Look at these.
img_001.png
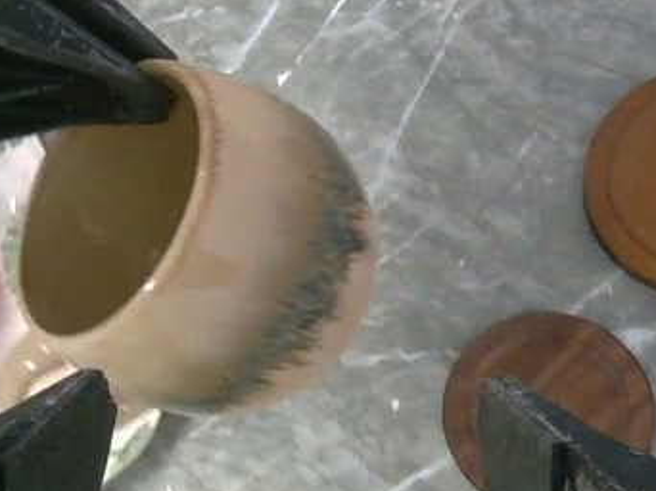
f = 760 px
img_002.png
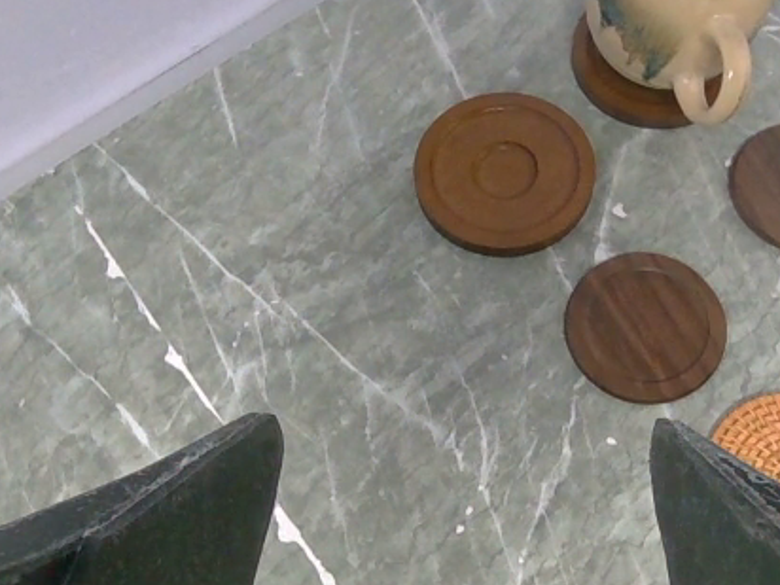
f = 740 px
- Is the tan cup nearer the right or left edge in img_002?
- right
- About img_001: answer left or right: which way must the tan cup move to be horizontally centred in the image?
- right
